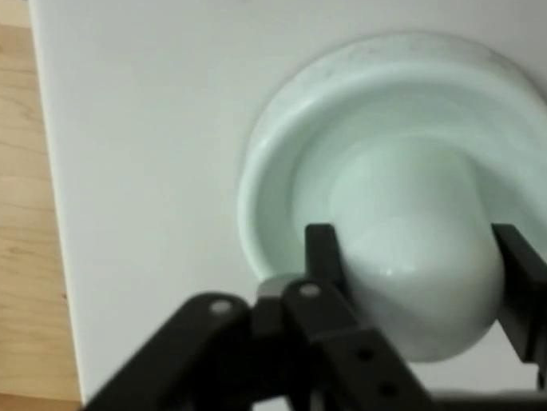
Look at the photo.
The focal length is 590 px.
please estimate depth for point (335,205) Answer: Approximately 16.4 cm.
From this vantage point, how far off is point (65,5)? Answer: Approximately 15.8 cm.
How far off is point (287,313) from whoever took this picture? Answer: Approximately 11.9 cm.
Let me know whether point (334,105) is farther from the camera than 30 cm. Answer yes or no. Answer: No.
